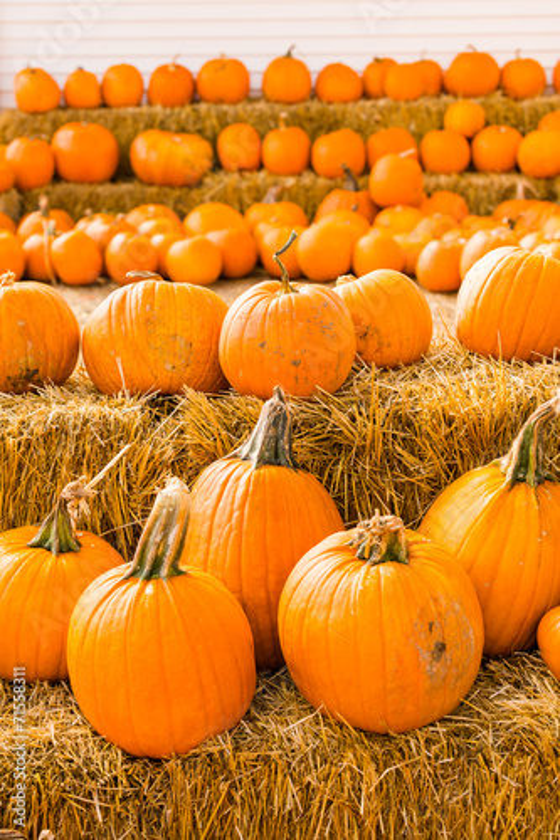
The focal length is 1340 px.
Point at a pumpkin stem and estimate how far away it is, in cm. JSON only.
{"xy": [163, 535], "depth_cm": 178.9}
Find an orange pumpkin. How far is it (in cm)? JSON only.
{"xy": [259, 533], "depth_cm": 196.6}
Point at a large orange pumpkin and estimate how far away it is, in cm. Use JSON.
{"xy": [162, 644], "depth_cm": 177.4}
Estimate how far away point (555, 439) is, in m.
2.13
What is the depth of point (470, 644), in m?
1.82
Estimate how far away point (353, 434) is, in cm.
209.8
